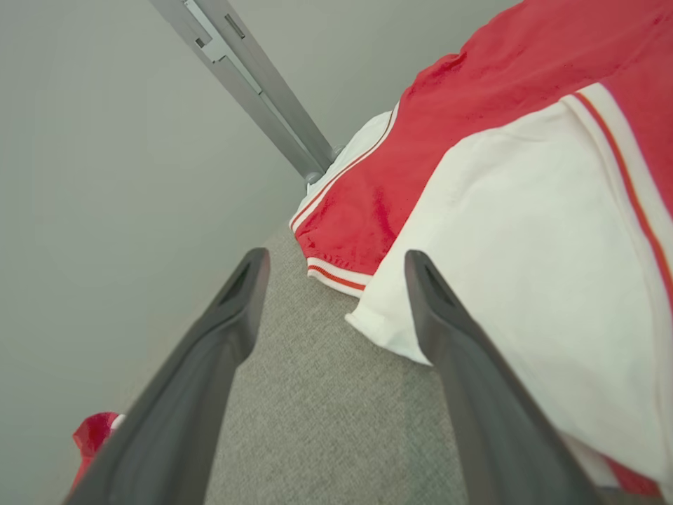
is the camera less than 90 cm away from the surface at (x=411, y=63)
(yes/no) Yes.
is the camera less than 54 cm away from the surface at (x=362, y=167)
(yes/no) Yes.
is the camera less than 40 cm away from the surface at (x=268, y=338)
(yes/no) Yes.
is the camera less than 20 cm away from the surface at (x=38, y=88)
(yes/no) No.
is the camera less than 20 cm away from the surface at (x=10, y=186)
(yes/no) No.
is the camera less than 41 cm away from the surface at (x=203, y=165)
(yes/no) No.
